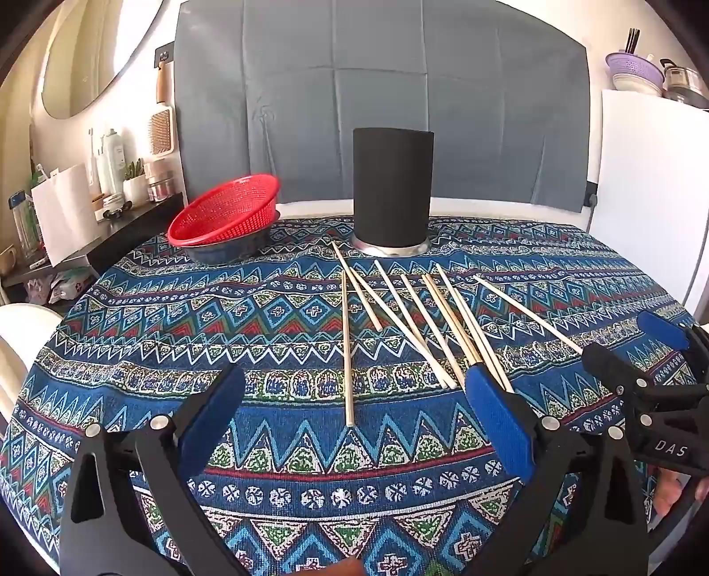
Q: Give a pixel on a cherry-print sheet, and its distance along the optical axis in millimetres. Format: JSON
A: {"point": null, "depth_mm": null}
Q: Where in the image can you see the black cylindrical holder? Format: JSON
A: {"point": [392, 186]}
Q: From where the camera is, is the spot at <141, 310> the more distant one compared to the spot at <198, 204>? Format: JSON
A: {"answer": false}
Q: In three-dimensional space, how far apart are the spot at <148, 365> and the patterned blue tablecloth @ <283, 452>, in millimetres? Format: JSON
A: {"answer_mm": 149}
